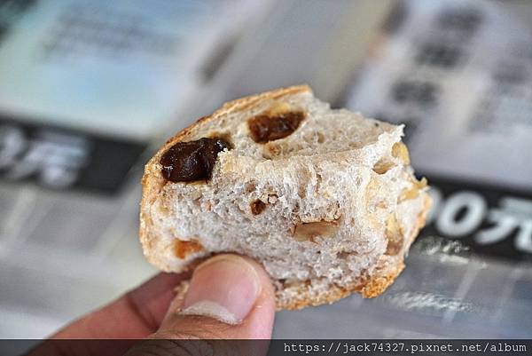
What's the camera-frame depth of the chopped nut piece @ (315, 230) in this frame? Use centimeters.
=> 22.0
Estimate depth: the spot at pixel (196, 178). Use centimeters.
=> 21.8
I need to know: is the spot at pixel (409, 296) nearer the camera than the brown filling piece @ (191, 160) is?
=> no
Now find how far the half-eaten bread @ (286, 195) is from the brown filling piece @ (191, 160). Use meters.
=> 0.023
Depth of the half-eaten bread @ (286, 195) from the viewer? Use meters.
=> 0.214
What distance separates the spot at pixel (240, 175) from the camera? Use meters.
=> 0.213
